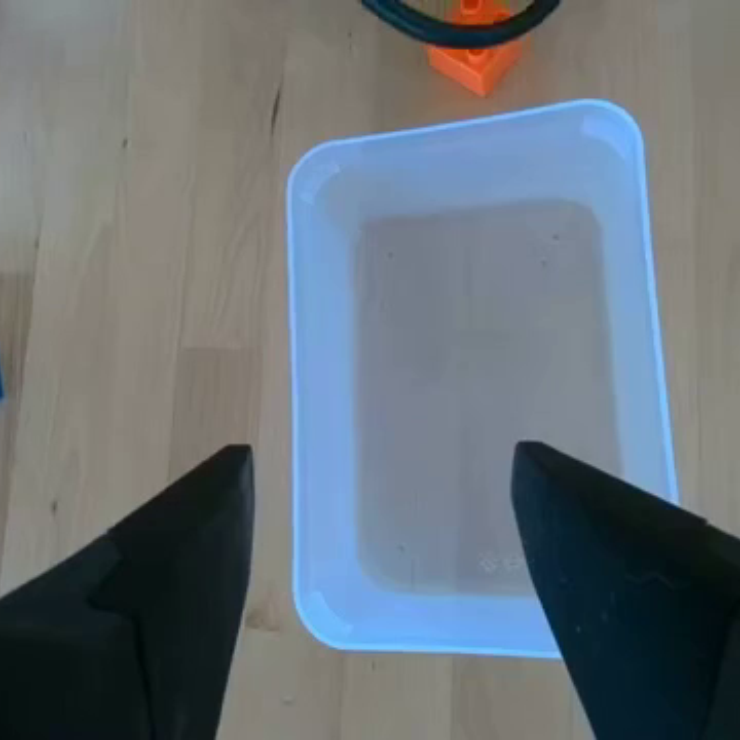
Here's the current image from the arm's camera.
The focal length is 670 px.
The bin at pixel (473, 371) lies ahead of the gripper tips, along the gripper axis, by 18.0 cm.
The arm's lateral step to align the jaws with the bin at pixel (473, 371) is 5.2 cm to the right.
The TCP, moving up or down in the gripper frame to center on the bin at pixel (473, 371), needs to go 4.8 cm down.
